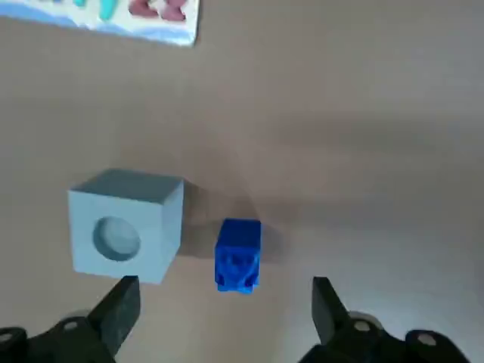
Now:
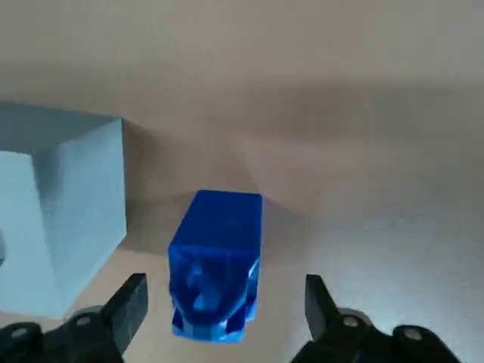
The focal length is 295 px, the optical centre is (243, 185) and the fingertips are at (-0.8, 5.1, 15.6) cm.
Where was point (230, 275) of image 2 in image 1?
[245, 261]
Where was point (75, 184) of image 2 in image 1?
[168, 216]
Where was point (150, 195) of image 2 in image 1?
[195, 222]
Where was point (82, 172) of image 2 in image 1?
[170, 210]
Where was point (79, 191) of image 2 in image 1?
[168, 220]
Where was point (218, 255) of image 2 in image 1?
[239, 251]
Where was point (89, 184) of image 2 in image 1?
[171, 216]
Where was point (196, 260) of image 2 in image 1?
[229, 253]
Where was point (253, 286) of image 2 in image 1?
[256, 267]
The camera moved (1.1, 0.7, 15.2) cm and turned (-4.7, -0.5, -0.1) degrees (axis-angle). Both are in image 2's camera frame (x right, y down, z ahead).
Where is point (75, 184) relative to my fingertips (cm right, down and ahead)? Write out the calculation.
Match in image 1: (168, 216)
Lens distortion: small
Without the rotation = (168, 216) rotated by (4.7, 0.5, 0.1) degrees = (171, 192)
Shift in x = 171 - 75 = 96 px
Pixels from centre = 171 - 243 = -72 px
Depth = (focal length * move right - pixels from centre * move ahead) / shift = (295 * 1.1 - (-72) * 15.2) / 96 = (324.5 - (-1094.4)) / 96 = 1418.9 / 96 = 14.8 cm
Right of the camera = (x - centre x) * depth / focal length = (75 - 243) * 14.8 / 295 = -8.4 cm
Down from the camera = (y - centre y) * depth / focal length = (184 - 185) * 14.8 / 295 = -0.1 cm
From the fingertips = (right, down, depth) - fingertips = (-8.4, -0.1, 14.8) - (-0.8, 5.1, 15.6) = (-7.6, -5.2, -0.8) cm
Is that point where the fingertips would close? no
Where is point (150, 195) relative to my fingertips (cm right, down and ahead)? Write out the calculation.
Match in image 1: (195, 222)
Lens distortion: small
Without the rotation = (195, 222) rotated by (4.7, 0.5, 0.1) degrees = (198, 198)
Shift in x = 198 - 150 = 48 px
Pixels from centre = 198 - 243 = -45 px
Depth = (focal length * move right - pixels from centre * move ahead) / shift = (295 * 1.1 - (-45) * 15.2) / 48 = (324.5 - (-684)) / 48 = 1008.5 / 48 = 21.0 cm
Right of the camera = (x - centre x) * depth / focal length = (150 - 243) * 21.0 / 295 = -6.6 cm
Down from the camera = (y - centre y) * depth / focal length = (195 - 185) * 21.0 / 295 = 0.7 cm
From the fingertips = (right, down, depth) - fingertips = (-6.6, 0.7, 21.0) - (-0.8, 5.1, 15.6) = (-5.8, -4.4, 5.4) cm
Is that point where the fingertips would close? no
